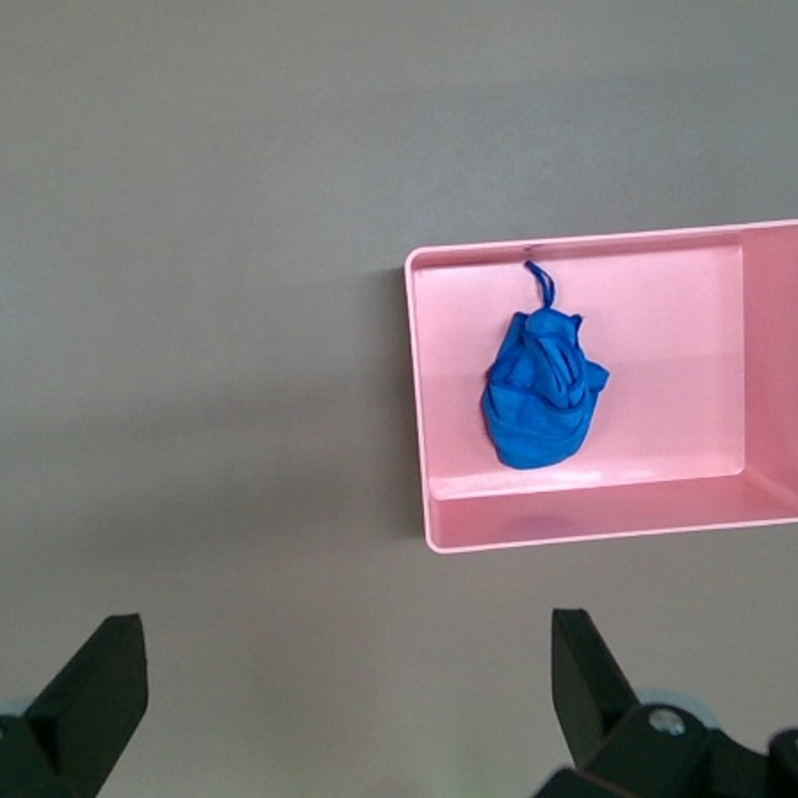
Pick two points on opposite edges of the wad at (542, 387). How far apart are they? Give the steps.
True size ≈ 14.3 cm
Edge pixels: (515, 466), (569, 315)
Apparent size = √((569 − 515)² + (466 − 315)²) = 160 px
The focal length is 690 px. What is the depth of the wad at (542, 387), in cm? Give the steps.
Distance from the camera = focal length × true size ÷ apparent size = 690 × 14.3 ÷ 160 = 61.7 cm
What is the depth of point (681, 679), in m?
0.673
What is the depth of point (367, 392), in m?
0.626
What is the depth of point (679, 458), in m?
0.639
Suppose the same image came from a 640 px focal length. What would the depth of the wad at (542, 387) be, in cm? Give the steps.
Distance from the camera = focal length × true size ÷ apparent size = 640 × 14.3 ÷ 160 = 57.2 cm
